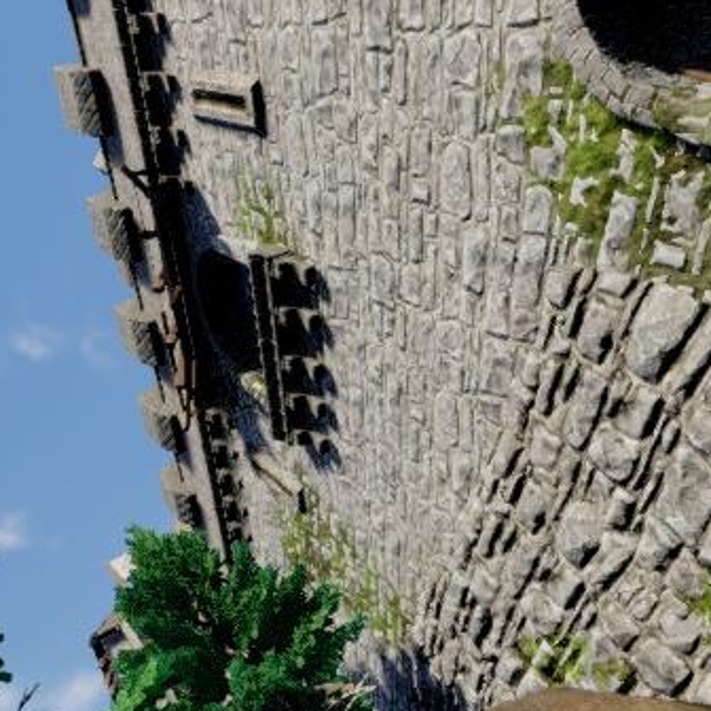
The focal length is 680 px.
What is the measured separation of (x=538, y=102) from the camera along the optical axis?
757 cm

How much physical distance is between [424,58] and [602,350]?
4094 mm

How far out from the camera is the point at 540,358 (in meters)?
8.39

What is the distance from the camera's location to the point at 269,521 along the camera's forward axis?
58.5 feet

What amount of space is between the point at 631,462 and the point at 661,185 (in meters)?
2.84

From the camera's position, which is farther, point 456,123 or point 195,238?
point 195,238

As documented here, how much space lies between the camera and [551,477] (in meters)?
8.49

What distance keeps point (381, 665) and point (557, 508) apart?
890 cm

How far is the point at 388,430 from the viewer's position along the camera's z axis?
1182cm

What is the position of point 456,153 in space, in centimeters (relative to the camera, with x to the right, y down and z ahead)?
(120, -240, 867)

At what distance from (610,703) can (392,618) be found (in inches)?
314

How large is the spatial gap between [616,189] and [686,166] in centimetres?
72

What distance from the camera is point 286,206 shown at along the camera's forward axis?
1209cm

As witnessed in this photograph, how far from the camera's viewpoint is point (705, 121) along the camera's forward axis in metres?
6.06

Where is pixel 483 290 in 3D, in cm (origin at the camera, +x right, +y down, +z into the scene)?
(164, -77, 900)

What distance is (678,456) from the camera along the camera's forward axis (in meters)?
6.82

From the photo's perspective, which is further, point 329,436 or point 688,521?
point 329,436

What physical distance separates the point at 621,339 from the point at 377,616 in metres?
9.70

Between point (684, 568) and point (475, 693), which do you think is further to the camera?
point (475, 693)

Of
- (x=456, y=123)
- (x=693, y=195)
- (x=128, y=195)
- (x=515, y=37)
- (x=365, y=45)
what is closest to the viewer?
(x=693, y=195)

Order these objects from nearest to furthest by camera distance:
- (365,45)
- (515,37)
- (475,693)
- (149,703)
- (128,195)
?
(149,703) < (515,37) < (365,45) < (475,693) < (128,195)

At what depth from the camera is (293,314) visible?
12.6 metres

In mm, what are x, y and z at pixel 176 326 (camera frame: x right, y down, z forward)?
(-4198, -578, 15814)
